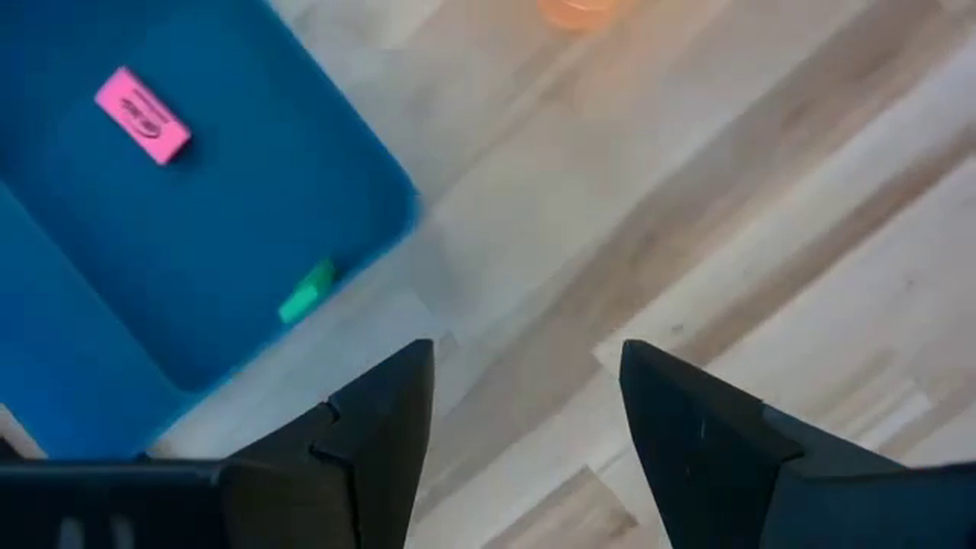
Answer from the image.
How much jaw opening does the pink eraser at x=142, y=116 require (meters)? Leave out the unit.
0.023
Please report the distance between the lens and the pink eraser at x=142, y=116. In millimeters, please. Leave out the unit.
239
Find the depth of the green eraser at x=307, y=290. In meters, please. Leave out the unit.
0.212
